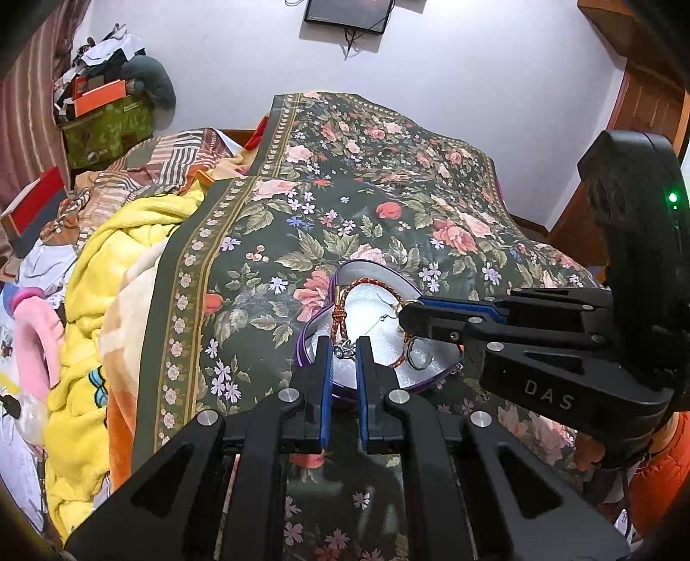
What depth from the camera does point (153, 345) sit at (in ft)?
0.54

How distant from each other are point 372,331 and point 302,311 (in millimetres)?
52

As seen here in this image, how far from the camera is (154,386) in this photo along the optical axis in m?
0.15

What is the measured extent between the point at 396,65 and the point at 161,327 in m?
1.53

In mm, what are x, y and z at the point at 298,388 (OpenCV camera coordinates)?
(-17, 39, 86)

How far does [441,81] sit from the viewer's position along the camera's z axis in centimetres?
112.4

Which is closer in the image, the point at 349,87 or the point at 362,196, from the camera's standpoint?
the point at 362,196

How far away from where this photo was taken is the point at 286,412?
71mm

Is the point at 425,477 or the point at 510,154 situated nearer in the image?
the point at 425,477

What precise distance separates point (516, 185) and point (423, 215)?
1954mm

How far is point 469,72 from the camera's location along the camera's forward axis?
1.06 meters

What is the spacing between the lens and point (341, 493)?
0.350 ft

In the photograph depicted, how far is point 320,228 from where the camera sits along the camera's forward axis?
0.25m

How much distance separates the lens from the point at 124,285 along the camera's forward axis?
188 mm

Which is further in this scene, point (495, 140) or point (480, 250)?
point (495, 140)

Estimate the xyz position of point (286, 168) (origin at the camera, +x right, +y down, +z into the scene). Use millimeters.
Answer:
(-108, -198, 445)

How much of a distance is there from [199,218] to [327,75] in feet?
4.35
